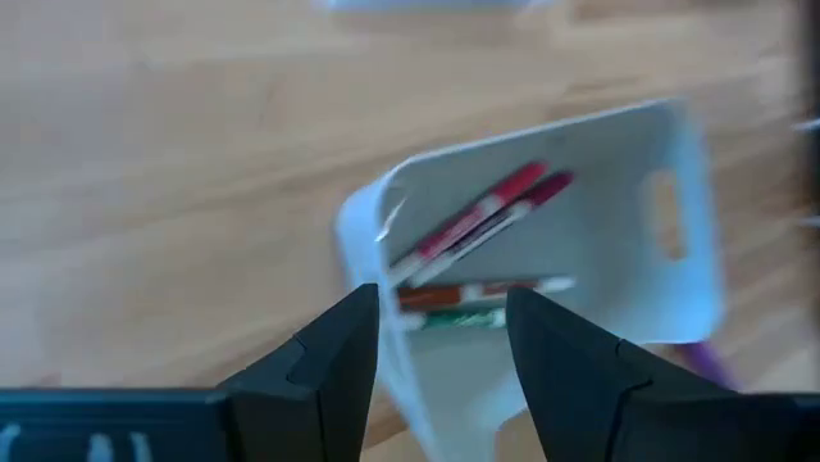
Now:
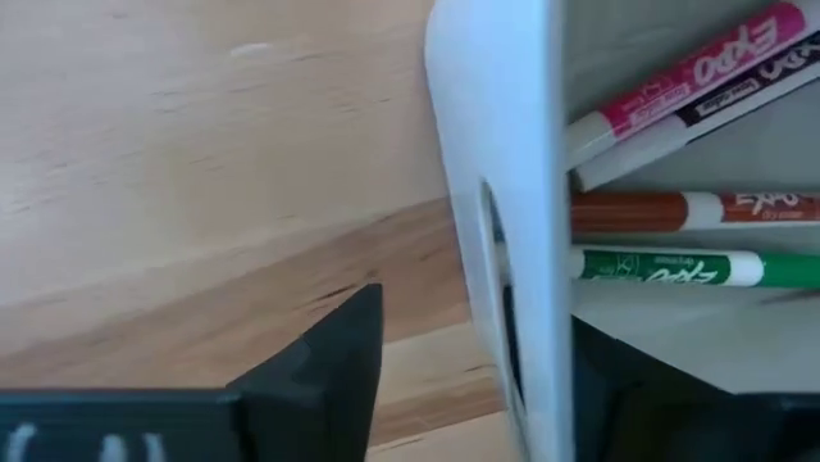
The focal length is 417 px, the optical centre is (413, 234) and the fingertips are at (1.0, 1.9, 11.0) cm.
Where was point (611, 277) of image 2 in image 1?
[436, 329]
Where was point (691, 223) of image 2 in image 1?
[467, 298]
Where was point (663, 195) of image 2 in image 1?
[450, 286]
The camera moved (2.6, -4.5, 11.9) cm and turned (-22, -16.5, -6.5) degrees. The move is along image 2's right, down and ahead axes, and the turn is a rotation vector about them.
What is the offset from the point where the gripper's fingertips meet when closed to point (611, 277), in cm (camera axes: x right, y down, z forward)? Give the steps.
Same point in image 1: (436, 329)
Lens distortion: small
Without the rotation = (436, 329) rotated by (22, 16.5, 6.5) degrees = (560, 176)
Shift in y = 176 - 277 = -101 px
Pixels from centre = 176 - 234 = -58 px
Depth = (focal length · move down - pixels from centre · move ahead) / shift = (417 · (-4.5) - (-58) · 11.9) / (-101) = (-1876.5 - (-690.2)) / (-101) = -1186.3 / (-101) = 11.7 cm
Right of the camera = (x - centre x) · depth / focal length = (611 - 413) · 11.7 / 417 = 5.6 cm
Down from the camera = (y - centre y) · depth / focal length = (277 - 234) · 11.7 / 417 = 1.2 cm
Offset = (right, down, depth) - fingertips = (5.6, 1.2, 11.7) - (1.0, 1.9, 11.0) = (4.6, -0.7, 0.7) cm
Is that point where the fingertips would close? maybe
